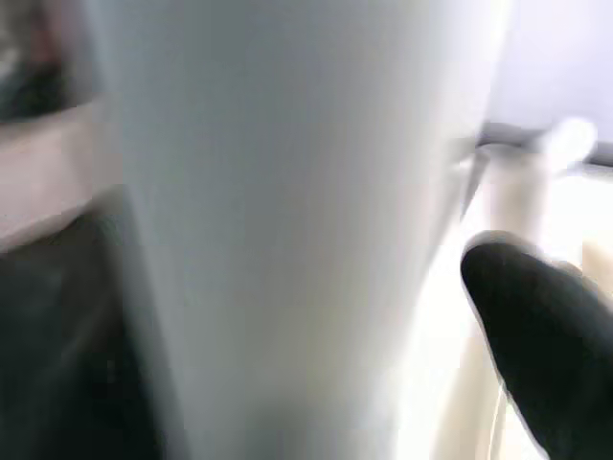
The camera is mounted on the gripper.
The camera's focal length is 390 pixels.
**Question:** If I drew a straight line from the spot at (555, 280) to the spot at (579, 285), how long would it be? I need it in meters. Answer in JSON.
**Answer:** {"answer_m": 0.004}

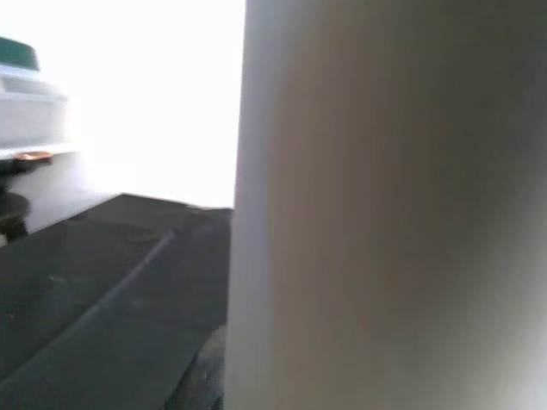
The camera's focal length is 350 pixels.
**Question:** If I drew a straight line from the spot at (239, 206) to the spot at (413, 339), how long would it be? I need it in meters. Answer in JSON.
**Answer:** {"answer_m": 0.046}

